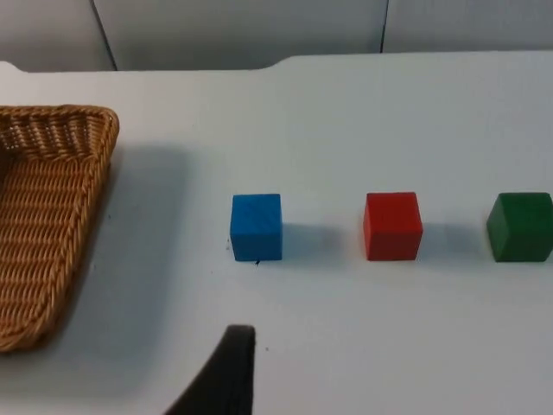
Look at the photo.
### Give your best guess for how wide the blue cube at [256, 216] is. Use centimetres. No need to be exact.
5cm

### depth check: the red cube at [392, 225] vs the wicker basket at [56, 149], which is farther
The wicker basket

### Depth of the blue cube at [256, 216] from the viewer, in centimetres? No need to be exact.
51cm

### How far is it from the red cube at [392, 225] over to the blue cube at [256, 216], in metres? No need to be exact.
0.13m

